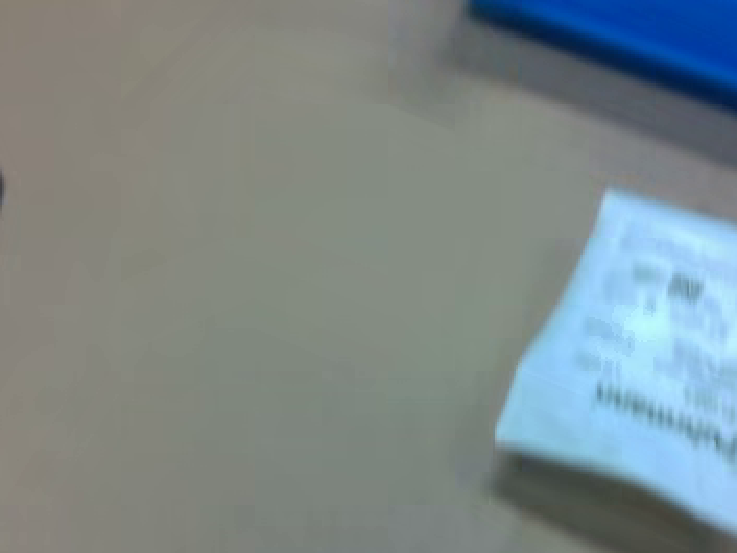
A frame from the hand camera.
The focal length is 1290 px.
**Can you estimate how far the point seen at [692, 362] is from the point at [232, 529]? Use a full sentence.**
The distance separating the point at [232, 529] and the point seen at [692, 362] is roughly 12.3 cm.

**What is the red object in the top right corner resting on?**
The object in the top right corner is blue, not red, and it appears to rest on the greyish-beige surface.

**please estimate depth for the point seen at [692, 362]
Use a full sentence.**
From the lens, the point seen at [692, 362] is about 31.6 cm away.

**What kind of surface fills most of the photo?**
It is a plain, smooth, greyish-beige surface.

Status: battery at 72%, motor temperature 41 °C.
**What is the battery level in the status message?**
The battery level is 72%.

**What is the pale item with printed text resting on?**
It is resting on the greyish-beige surface.

